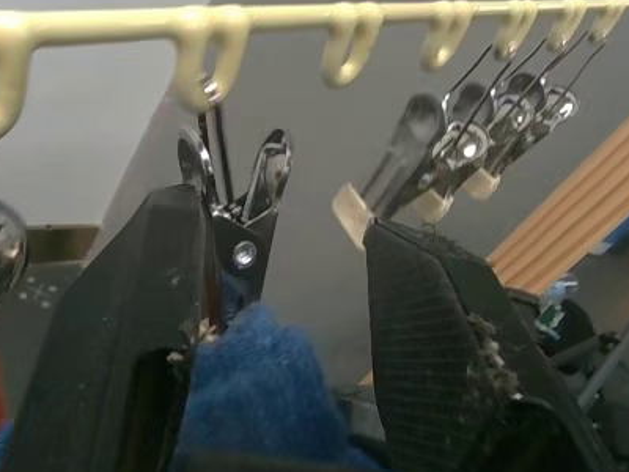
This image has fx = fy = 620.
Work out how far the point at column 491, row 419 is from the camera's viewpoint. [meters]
The camera is 0.069 meters from the point at column 491, row 419.

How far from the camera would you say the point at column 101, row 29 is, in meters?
It's 0.092 meters away.

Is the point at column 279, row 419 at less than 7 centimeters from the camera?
no

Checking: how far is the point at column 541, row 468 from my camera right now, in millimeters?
69 millimeters, roughly.

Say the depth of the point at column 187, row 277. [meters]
About 0.074 meters.

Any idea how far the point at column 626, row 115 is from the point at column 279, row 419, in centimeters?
About 43.6 centimeters.

